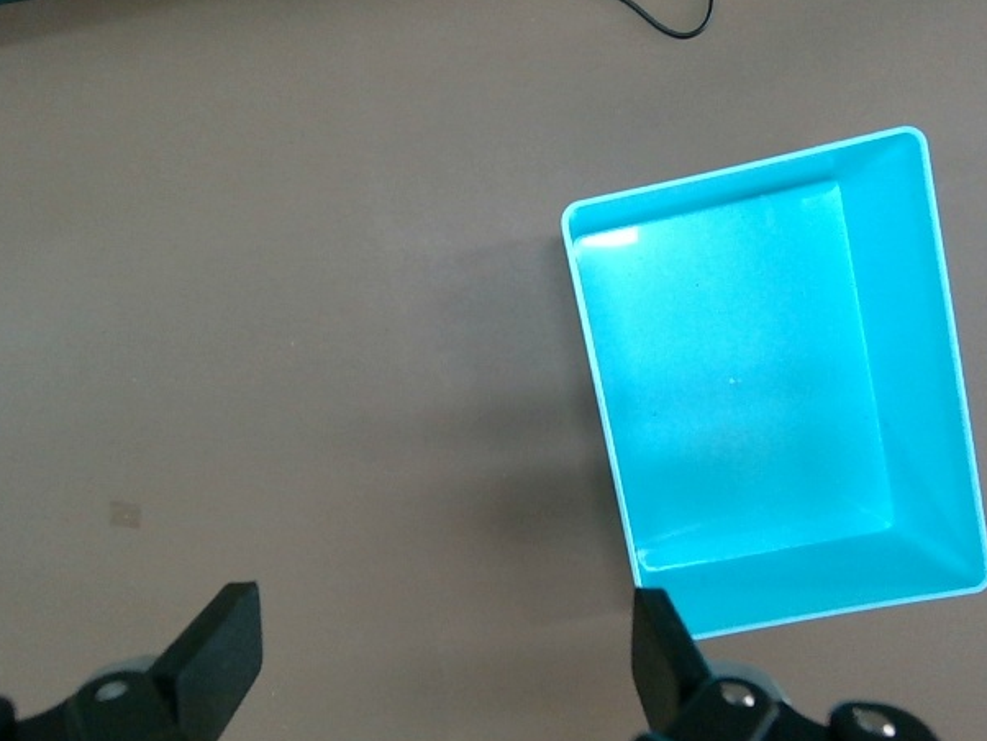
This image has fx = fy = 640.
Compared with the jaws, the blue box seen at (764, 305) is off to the right.
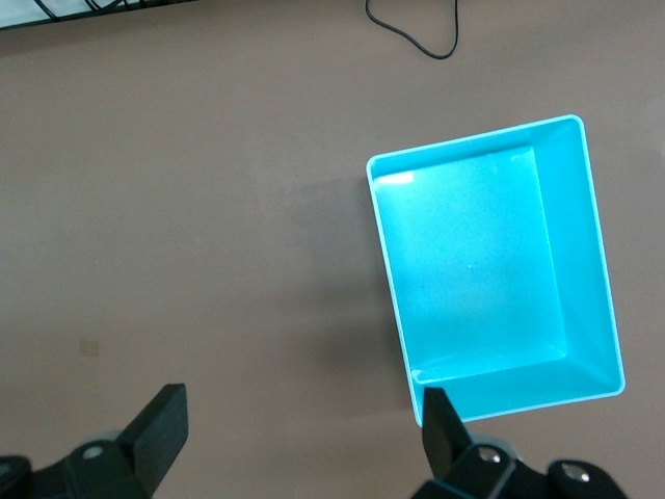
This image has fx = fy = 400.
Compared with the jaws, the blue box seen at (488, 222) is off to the right.
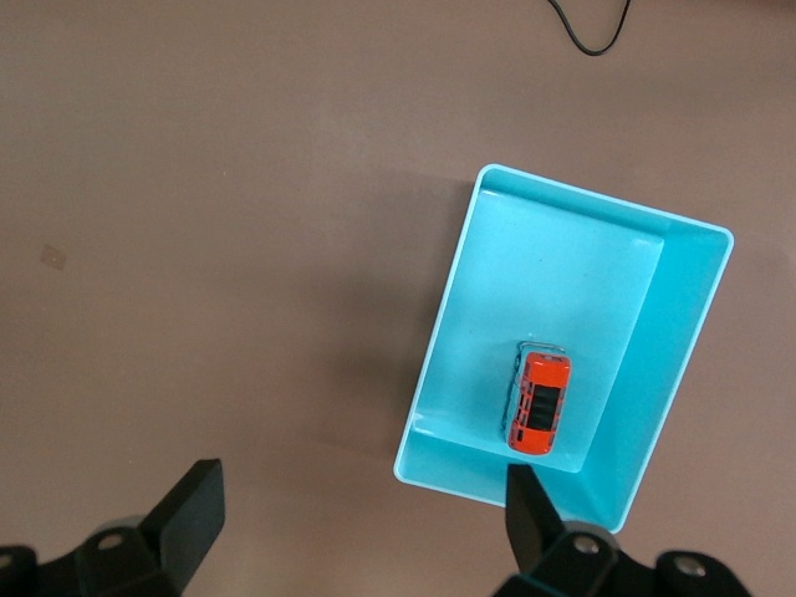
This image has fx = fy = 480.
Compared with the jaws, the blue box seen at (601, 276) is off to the right.
